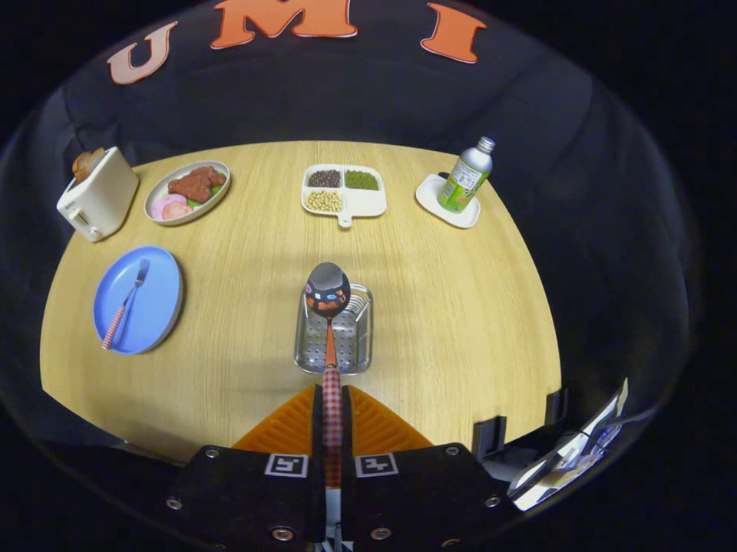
Q1. Guess how far the blue plate located at (x=157, y=307) is from the lens.
A1. Approx. 11.3 inches

Q2. In terms of depth, which comes first from the camera: the surface at (x=171, y=312) or the small white plate located at (x=464, y=218)?
A2. The surface at (x=171, y=312)

Q3. Let me know the depth of the fork located at (x=120, y=310).
A3. Approx. 9.9 inches

Q4. So which is further, the green bottle located at (x=466, y=176) or the surface at (x=266, y=381)?
A4. The green bottle located at (x=466, y=176)

Q5. camera to the surface at (x=322, y=110) longer than camera to the surface at (x=353, y=231)?
A5. Yes

Q6. Estimate the distance from the camera to the surface at (x=456, y=287).
A6. Approx. 15.3 inches

Q7. Range to the surface at (x=387, y=393)?
A7. Approx. 11.5 inches

Q8. Estimate the distance from the camera to the surface at (x=438, y=393).
A8. Approx. 11.9 inches

